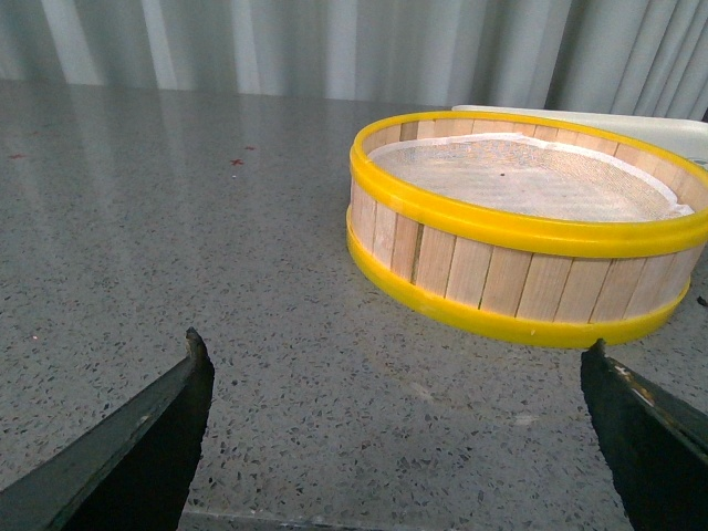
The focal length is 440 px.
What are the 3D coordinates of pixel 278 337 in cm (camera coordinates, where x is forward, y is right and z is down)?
(21.9, -3.7, 3.3)

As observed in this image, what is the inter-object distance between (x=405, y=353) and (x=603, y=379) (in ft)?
0.419

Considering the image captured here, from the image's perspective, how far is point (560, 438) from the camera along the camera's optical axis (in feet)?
0.573

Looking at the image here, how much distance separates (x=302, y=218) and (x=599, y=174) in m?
0.234

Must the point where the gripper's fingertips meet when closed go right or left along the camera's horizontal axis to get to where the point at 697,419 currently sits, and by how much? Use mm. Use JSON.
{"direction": "right", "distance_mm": 50}

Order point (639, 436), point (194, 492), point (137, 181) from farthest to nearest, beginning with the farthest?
point (137, 181), point (194, 492), point (639, 436)

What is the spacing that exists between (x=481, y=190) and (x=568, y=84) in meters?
0.521

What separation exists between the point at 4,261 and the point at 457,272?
10.62 inches

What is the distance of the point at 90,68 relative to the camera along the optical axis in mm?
721

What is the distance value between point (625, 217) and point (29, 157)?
52.6 cm

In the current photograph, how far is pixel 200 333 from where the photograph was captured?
0.719 feet

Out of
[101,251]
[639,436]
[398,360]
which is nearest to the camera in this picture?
[639,436]

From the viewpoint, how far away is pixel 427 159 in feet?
1.193

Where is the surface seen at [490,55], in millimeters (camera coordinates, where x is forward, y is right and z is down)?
(699, 219, -345)

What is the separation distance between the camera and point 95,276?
258mm

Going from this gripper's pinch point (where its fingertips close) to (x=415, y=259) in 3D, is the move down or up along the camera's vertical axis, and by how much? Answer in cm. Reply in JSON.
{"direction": "up", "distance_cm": 2.8}

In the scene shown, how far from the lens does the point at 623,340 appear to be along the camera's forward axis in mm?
226

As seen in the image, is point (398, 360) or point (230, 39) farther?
point (230, 39)

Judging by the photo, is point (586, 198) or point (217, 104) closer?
point (586, 198)

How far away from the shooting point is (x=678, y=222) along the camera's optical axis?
20.0 cm

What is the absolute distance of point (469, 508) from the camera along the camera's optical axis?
149 millimetres

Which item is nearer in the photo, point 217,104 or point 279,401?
point 279,401

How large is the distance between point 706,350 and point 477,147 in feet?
0.740

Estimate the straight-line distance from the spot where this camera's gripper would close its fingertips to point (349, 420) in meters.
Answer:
0.086

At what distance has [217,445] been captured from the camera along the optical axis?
0.166 m

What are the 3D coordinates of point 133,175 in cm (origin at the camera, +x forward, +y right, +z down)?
(40.2, -20.2, -8.8)

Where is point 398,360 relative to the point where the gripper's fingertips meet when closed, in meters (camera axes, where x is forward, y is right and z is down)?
(0.108, 0.013, 0.021)
